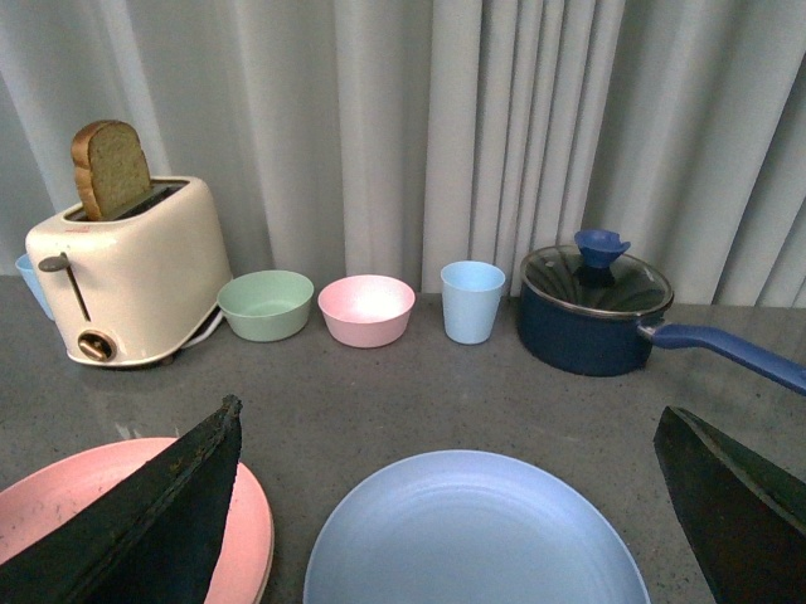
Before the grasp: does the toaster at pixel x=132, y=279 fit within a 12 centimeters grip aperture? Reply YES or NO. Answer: NO
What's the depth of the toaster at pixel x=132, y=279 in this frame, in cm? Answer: About 50.5 centimeters
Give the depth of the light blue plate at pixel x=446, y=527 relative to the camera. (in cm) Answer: About 38.4 centimeters
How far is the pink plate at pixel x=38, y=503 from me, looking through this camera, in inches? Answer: About 15.0 inches
